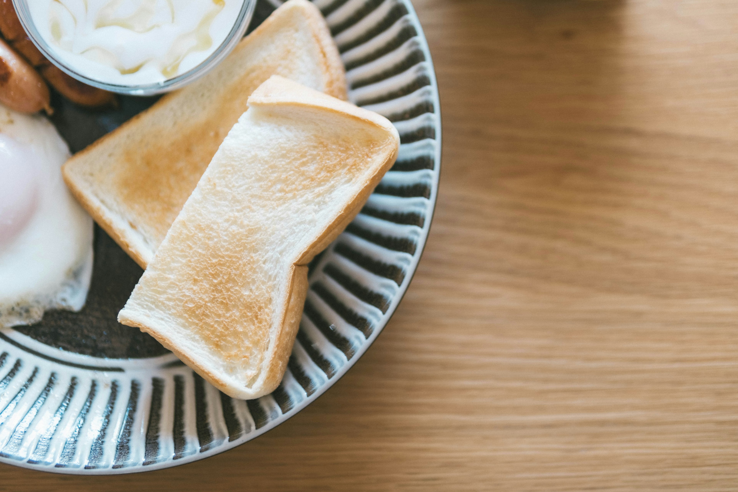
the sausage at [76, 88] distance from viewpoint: 23.3 cm
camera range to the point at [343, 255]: 24.2 cm
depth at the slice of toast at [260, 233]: 22.0 cm
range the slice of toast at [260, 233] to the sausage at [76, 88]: 10.0 cm
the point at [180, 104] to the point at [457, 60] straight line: 12.4 cm
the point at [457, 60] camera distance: 25.4 cm
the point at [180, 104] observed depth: 24.6 cm
